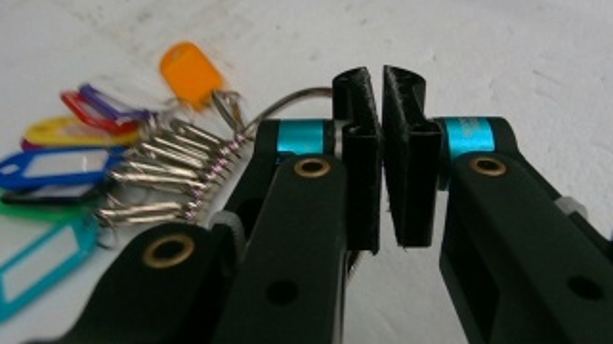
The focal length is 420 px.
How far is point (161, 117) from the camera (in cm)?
18.0
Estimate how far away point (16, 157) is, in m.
0.170
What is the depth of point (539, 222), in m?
0.063
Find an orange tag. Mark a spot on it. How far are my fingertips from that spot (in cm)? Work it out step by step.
Where the fingertips would meet: at (374, 157), depth ≈ 11.2 cm
Orange tag: at (191, 73), depth ≈ 19.4 cm
Ahead = object depth - fingertip depth = 19.4 - 11.2 = 8.2 cm
Right of the fingertips ≈ -7.9 cm
Down from the fingertips ≈ -3.3 cm
Distance = sqrt(ahead^2 + right^2 + down^2) = sqrt(8.2^2 + (-7.9)^2 + (-3.3)^2) = 11.9 cm
